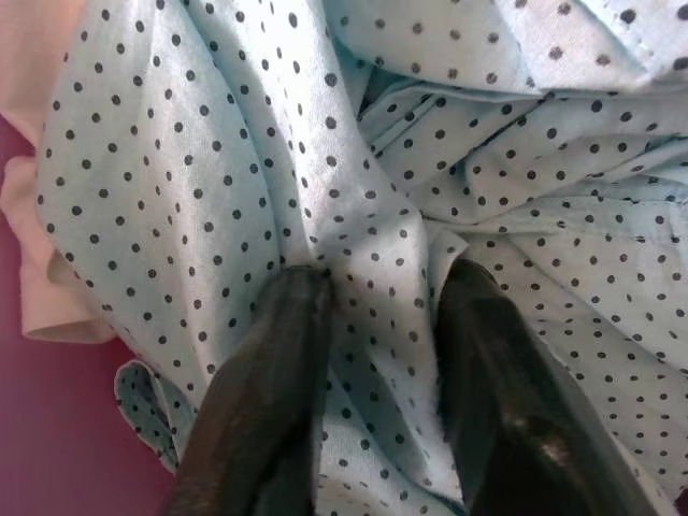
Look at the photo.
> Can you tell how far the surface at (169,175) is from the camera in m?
about 0.087 metres
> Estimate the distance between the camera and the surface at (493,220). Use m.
about 0.101 metres
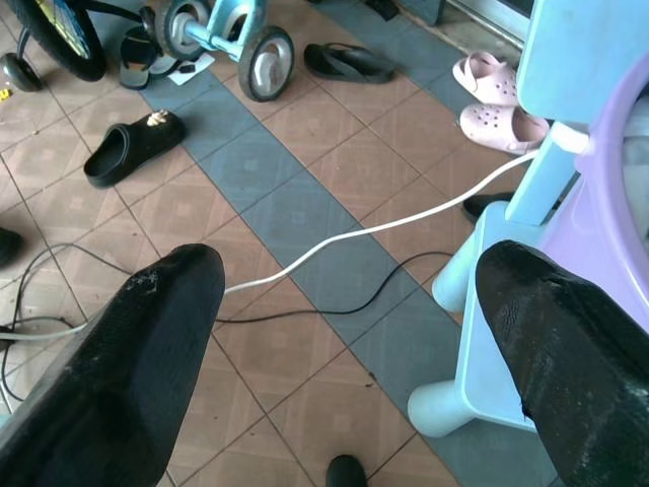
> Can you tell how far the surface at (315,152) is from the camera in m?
about 1.004 metres
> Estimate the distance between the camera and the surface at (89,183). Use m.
about 1.023 metres
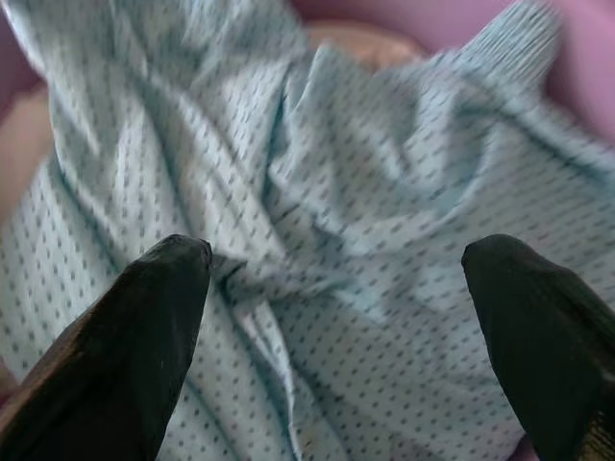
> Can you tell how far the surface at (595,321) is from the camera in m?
about 0.062 metres
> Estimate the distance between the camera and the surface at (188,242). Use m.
about 0.095 metres
